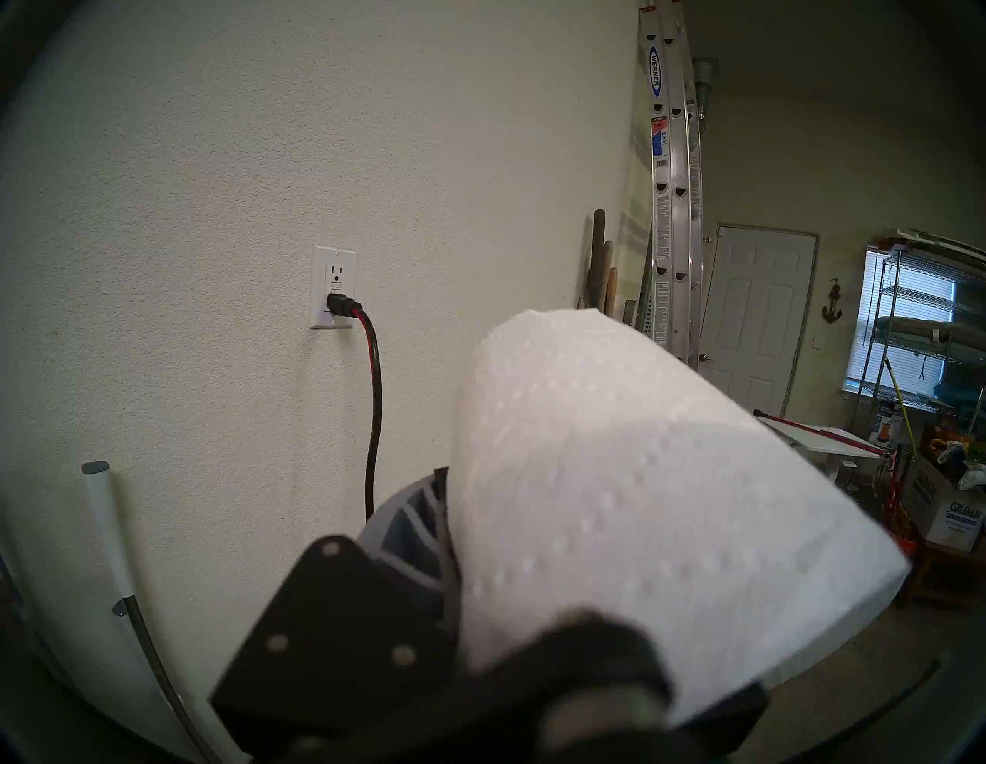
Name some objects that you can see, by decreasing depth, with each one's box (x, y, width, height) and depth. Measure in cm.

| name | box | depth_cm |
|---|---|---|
| white door | [699, 227, 117, 189] | 310.3 |
| aluminum ladder | [639, 0, 64, 369] | 133.8 |
| white electrical outlet | [309, 245, 48, 84] | 51.3 |
| black power cord | [326, 294, 56, 227] | 50.5 |

